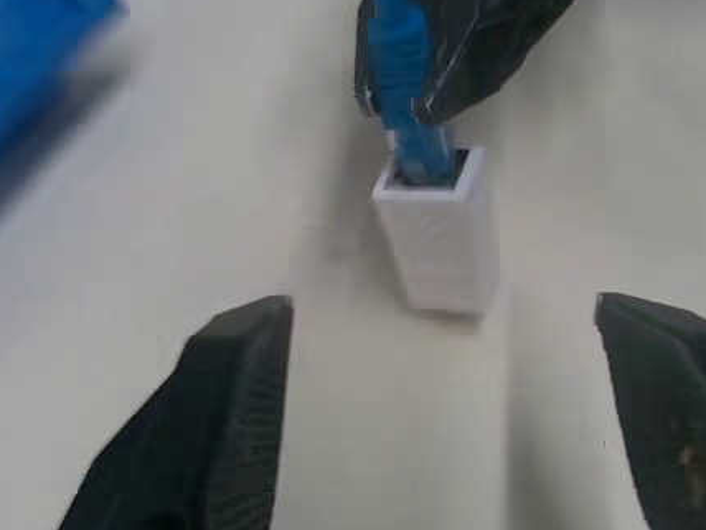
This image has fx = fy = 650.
> what depth is pixel (x=645, y=502) at
(in millimeters)
83 mm.
> Given the white coupler seen at (x=437, y=241) and pixel (x=530, y=142), return the one closer to the camera.
The white coupler seen at (x=437, y=241).
> what is distance of pixel (x=216, y=499) to the camera
(in millimeters)
66 mm.
> Quick sanity check: pixel (x=68, y=50) more than 90 mm out from the camera?
Yes.
